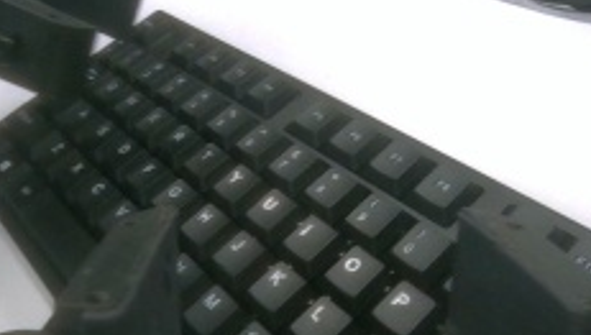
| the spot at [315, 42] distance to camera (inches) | 11.2 |
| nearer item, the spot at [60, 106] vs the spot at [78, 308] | spot at [78, 308] |
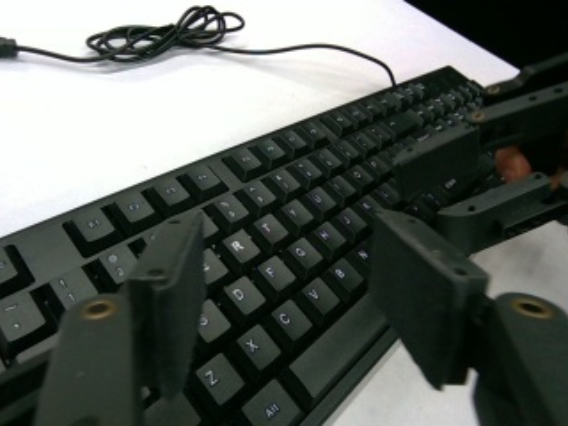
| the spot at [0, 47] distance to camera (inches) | 8.8 |
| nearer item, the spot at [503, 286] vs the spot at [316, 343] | spot at [316, 343] |
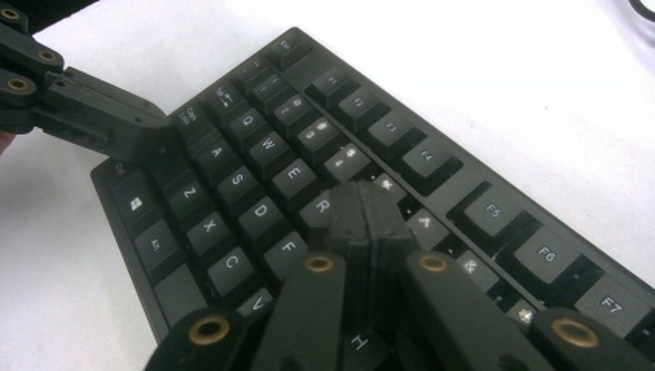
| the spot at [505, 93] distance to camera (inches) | 6.1 |
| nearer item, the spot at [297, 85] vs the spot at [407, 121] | spot at [407, 121] |
